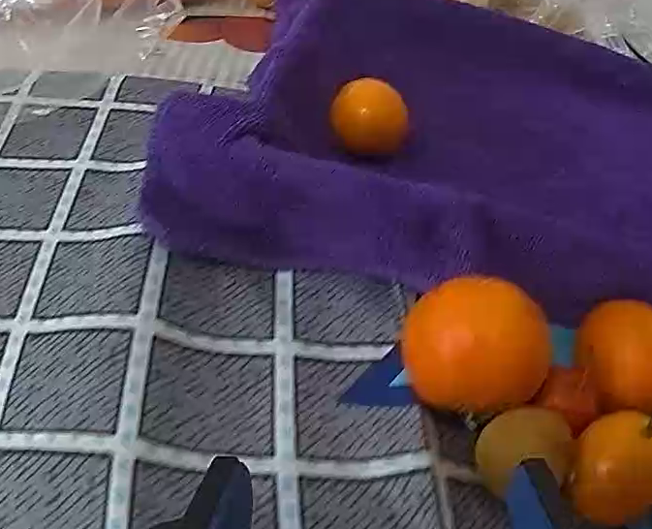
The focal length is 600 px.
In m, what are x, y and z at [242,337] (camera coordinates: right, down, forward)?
(-0.025, 0.022, 0.178)

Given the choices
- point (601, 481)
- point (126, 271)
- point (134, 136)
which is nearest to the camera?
point (601, 481)

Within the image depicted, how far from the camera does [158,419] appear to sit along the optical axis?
0.494 ft

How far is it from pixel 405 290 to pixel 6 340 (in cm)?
13.0

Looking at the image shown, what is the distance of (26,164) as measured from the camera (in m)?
0.218

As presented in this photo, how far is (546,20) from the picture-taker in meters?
0.356

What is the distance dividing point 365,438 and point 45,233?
13.1cm

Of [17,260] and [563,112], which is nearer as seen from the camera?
[17,260]

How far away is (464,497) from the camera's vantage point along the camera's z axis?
149mm

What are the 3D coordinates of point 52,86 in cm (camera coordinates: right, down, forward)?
(-12.7, -8.4, 24.7)

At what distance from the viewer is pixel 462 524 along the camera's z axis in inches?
5.60

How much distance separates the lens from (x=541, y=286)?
0.187m

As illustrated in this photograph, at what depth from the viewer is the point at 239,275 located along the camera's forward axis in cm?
19.5

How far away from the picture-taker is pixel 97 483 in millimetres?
134

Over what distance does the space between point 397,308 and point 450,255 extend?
2.5 cm

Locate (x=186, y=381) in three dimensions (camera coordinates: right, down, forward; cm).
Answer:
(-3.9, 3.2, 16.2)

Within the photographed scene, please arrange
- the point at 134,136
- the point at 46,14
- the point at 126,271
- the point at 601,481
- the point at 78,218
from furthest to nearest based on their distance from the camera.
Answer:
the point at 46,14, the point at 134,136, the point at 78,218, the point at 126,271, the point at 601,481

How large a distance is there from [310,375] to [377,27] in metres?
0.220

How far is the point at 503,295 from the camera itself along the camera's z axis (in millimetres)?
155

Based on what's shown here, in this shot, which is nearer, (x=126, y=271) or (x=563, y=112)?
(x=126, y=271)

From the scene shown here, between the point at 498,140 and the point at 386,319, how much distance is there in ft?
0.440

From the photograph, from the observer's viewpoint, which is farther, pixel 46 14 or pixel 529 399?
pixel 46 14

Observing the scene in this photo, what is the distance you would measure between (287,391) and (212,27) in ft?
0.836
